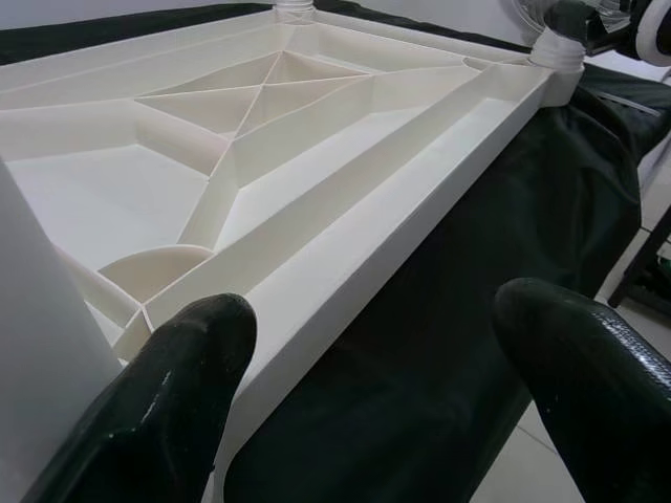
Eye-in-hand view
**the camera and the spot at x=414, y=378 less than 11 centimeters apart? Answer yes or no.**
no

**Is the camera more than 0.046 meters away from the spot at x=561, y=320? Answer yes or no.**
yes

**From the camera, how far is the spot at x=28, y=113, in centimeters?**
20.3 centimeters

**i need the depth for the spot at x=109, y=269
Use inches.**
5.2 inches

